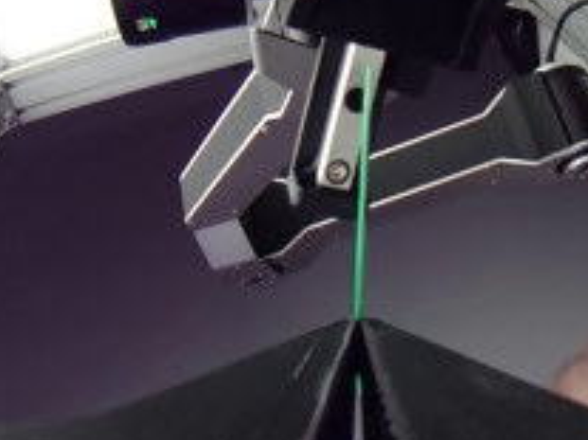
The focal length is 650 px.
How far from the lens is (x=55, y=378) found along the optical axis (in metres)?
1.507

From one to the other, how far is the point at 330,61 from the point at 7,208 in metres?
2.057

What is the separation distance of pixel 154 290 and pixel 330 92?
1.553 meters

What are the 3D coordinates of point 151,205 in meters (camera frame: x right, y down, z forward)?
(-0.424, -0.038, 1.896)

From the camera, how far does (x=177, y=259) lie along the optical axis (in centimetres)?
172.4

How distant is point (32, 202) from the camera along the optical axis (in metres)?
1.992

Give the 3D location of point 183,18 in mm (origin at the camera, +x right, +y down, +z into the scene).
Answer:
(-43, -75, 232)

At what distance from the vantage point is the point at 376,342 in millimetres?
91

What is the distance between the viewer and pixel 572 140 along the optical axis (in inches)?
15.96

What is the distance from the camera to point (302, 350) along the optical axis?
88 millimetres

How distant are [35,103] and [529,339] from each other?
112.9 centimetres

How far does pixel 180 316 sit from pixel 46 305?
15.85 inches

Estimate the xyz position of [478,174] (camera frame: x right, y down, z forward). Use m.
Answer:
(0.126, -0.030, 0.429)

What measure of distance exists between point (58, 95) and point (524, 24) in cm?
64.1

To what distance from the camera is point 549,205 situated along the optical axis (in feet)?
5.337

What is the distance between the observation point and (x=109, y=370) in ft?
4.956

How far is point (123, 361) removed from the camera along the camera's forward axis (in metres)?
1.522

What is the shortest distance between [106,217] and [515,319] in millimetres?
1192
